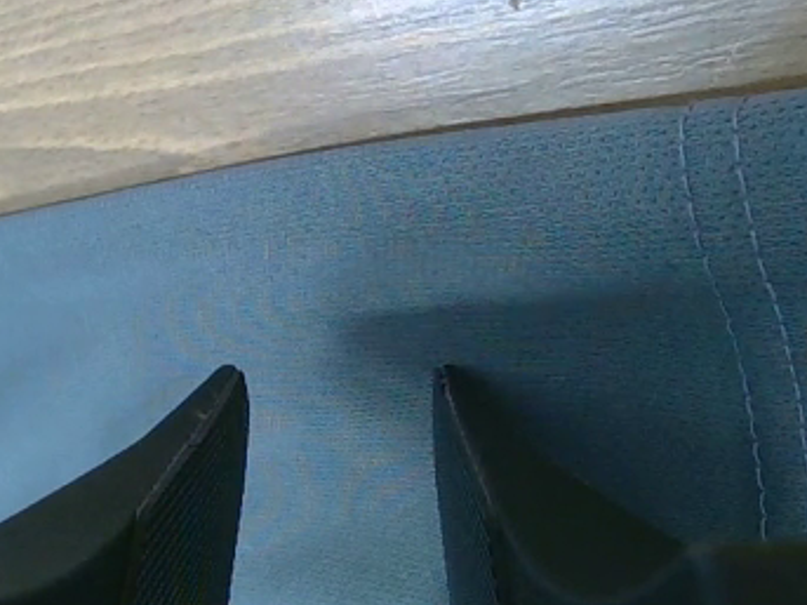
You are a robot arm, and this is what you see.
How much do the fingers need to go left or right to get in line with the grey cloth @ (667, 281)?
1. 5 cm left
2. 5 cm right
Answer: 2
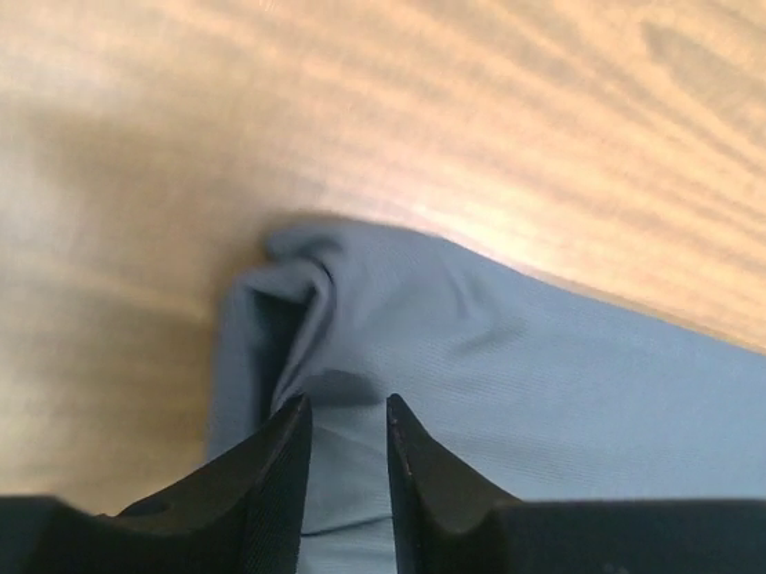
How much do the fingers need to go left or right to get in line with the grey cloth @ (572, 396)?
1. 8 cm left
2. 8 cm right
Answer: 2
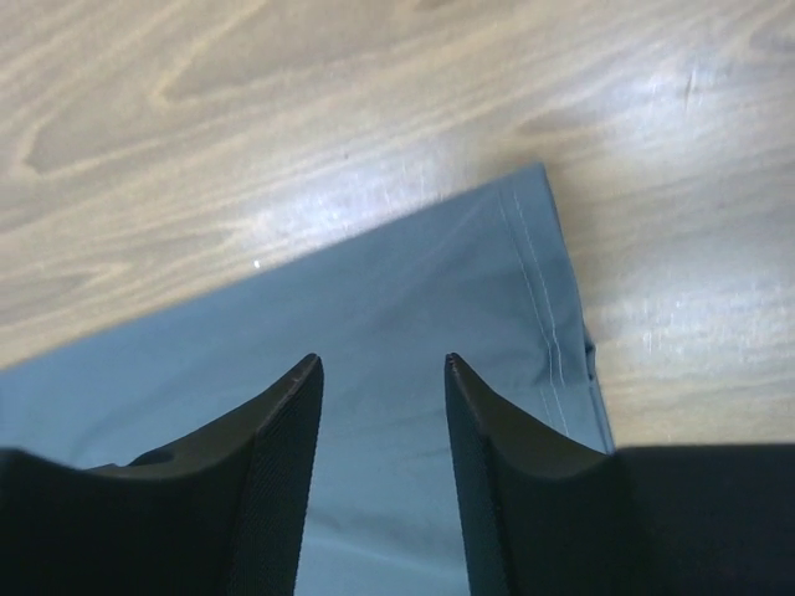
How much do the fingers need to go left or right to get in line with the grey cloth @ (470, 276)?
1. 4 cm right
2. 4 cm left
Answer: 1
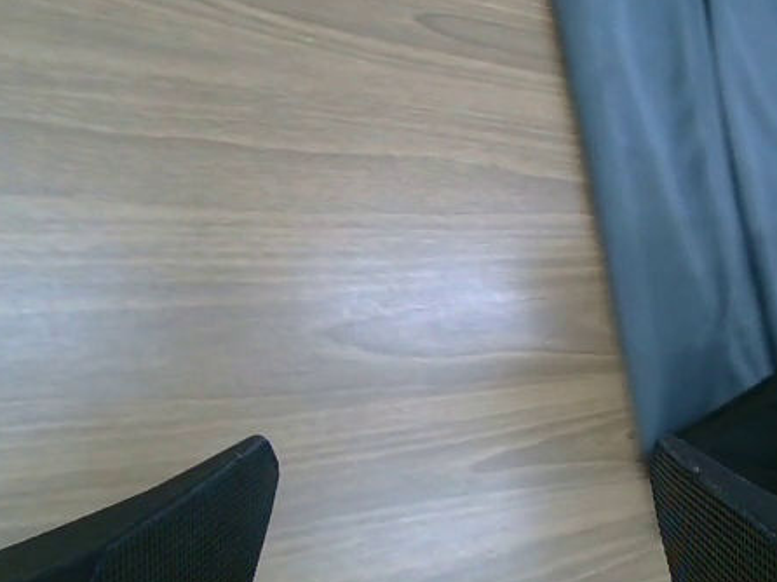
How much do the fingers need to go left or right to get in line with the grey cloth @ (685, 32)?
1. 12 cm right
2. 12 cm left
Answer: 1
